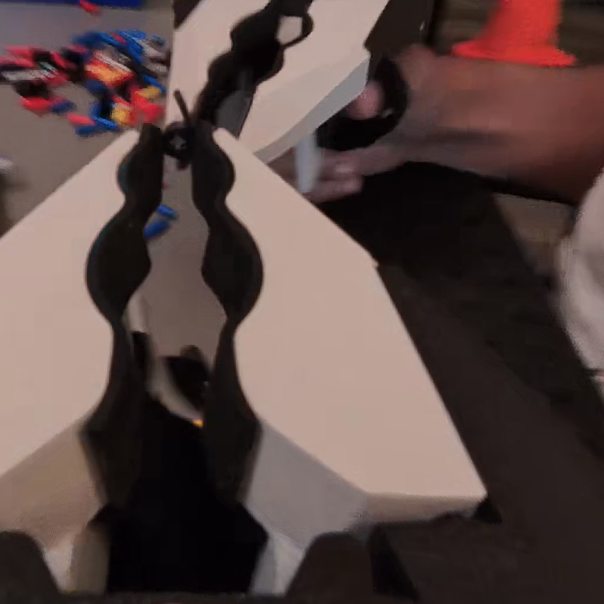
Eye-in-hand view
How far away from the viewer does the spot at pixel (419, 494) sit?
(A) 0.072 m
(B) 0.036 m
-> A
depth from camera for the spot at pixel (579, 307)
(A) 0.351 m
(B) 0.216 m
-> A
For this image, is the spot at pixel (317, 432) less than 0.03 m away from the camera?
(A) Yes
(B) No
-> B
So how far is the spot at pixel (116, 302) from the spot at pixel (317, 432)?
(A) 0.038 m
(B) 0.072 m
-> A
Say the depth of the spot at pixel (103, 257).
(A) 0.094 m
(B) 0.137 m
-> A
